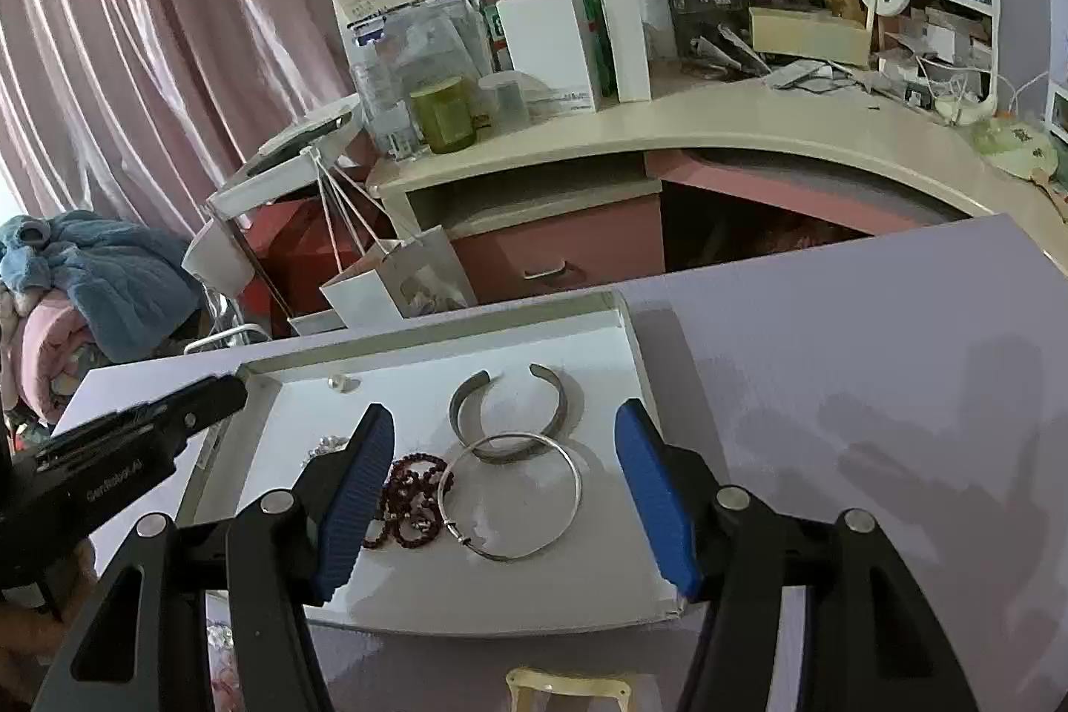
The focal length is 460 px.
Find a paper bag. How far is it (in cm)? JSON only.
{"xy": [400, 279], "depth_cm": 60.7}
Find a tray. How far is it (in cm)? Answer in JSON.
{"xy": [598, 577], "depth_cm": 17.2}
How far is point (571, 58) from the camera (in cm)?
56.5
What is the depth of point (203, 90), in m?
0.775
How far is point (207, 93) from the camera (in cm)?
78.1
